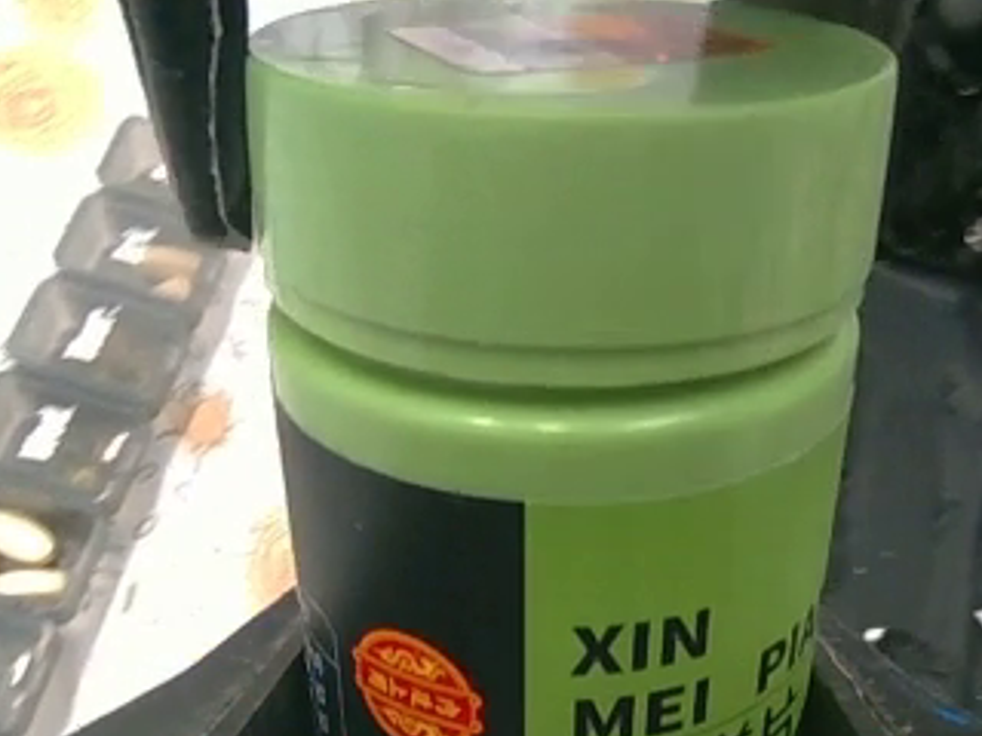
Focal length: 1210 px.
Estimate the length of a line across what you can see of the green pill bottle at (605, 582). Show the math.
True size ~ 4.3 cm
Opposite edges: (294, 553), (814, 602)
Size in the image = sqrt((814 - 294)**2 + (602 - 553)**2) = 522 px
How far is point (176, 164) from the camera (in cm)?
9.2
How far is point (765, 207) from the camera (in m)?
0.077
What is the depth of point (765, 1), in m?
0.101
